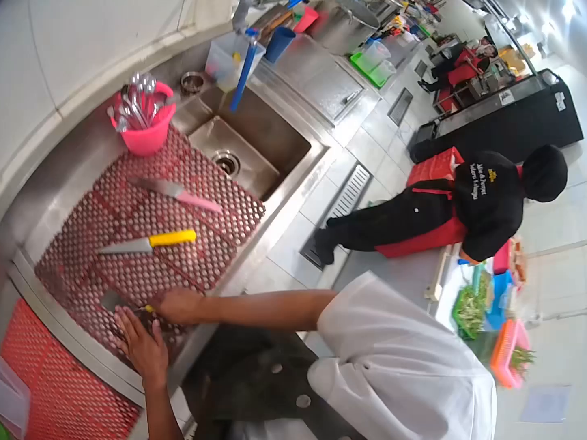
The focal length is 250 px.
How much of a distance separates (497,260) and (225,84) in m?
1.686

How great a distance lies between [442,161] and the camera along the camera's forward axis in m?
1.985

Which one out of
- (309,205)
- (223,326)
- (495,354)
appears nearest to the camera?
(223,326)

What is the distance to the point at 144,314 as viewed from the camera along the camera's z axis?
500 mm

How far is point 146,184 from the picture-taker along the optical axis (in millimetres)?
560

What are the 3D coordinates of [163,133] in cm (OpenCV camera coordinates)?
(-32.2, -21.1, 53.0)

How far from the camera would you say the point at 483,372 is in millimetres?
130

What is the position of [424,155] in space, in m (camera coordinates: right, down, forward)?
(1.380, -0.701, 2.344)

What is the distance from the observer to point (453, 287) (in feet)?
2.929

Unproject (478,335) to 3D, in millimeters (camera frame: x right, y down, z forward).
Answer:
(811, 513, 793)

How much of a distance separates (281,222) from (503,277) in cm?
129.7

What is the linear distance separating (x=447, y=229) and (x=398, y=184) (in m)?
1.452

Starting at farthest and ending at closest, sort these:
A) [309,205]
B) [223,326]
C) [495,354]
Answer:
[309,205]
[495,354]
[223,326]

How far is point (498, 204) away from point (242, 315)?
0.897 m

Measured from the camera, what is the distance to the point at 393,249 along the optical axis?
1.207m

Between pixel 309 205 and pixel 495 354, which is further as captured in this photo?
pixel 309 205

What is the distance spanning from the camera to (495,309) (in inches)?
37.81

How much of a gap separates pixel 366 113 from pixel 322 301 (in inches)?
36.54

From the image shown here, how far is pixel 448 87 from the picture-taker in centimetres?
302.6

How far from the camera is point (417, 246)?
1054 millimetres

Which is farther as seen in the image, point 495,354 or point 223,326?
point 495,354

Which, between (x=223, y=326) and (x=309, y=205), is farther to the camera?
(x=309, y=205)

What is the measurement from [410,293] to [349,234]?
1.711 ft
